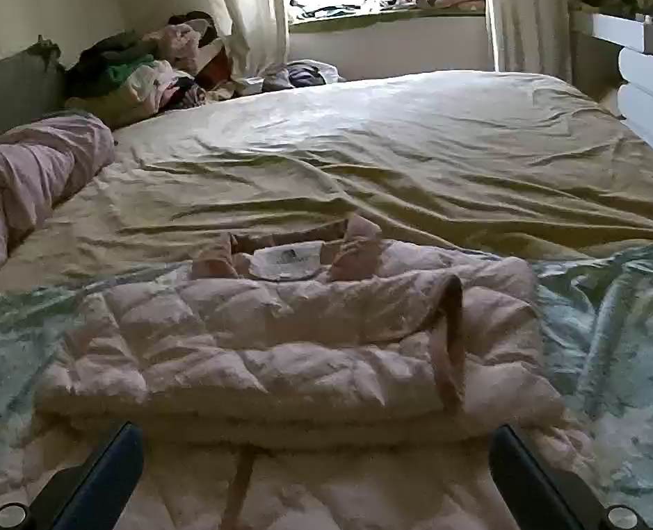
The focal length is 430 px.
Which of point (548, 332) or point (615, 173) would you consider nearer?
point (548, 332)

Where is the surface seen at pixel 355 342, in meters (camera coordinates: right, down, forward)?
(0.024, 0.062, 0.339)

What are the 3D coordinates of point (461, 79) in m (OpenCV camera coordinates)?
(0.446, -0.627, 1.282)

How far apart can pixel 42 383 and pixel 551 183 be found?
2.468 feet

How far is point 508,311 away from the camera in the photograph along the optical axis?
0.344 metres

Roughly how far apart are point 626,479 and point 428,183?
52.5 centimetres

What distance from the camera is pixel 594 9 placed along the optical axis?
5.741ft

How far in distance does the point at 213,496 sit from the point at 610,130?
102.6 centimetres

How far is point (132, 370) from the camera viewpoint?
0.347 m

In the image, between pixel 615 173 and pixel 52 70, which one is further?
pixel 52 70

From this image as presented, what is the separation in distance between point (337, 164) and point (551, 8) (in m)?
2.181

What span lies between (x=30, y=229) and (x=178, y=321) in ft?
2.723

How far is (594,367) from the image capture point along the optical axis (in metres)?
0.315

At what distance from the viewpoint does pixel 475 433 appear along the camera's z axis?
0.270 metres

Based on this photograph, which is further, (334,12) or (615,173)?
(334,12)

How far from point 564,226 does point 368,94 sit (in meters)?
0.929

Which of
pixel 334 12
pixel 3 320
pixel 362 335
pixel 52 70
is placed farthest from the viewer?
pixel 334 12

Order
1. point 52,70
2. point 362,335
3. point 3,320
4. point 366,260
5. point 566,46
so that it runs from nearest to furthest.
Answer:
point 362,335 → point 366,260 → point 3,320 → point 52,70 → point 566,46

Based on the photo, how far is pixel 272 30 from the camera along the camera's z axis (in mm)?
2235

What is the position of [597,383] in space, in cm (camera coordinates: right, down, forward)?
(23.8, 9.6, 30.7)

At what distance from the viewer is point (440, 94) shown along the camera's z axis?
1.155 meters

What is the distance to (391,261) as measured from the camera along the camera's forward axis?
0.467 metres

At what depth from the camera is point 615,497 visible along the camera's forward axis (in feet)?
0.734
